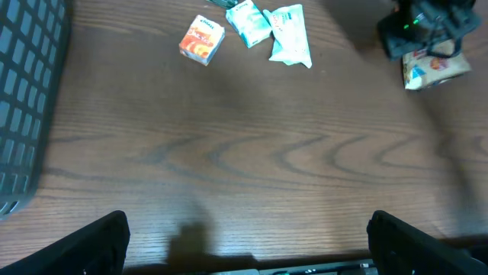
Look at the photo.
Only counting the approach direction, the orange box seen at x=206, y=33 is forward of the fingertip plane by 38.5 cm.
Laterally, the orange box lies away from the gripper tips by 6.7 cm to the left.
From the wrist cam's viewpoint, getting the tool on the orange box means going up.
